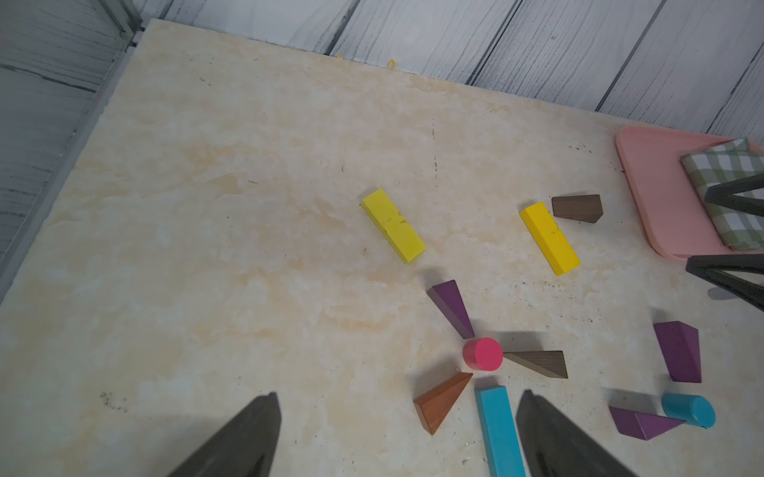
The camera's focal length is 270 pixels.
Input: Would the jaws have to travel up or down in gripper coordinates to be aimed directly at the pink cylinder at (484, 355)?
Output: Move the gripper down.
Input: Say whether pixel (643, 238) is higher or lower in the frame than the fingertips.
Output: In the frame, pixel (643, 238) appears higher than the fingertips.
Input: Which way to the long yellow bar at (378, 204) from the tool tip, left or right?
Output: Going by the photo, left.
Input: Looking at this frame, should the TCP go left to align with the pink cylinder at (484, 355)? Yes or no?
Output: No.
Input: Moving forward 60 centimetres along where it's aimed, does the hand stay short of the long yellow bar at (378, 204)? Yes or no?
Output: No.
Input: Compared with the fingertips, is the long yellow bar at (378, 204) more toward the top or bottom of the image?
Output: The long yellow bar at (378, 204) is nearer the top of the image than the fingertips.
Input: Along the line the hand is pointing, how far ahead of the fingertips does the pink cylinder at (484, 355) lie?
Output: 12.9 centimetres in the pointing direction.
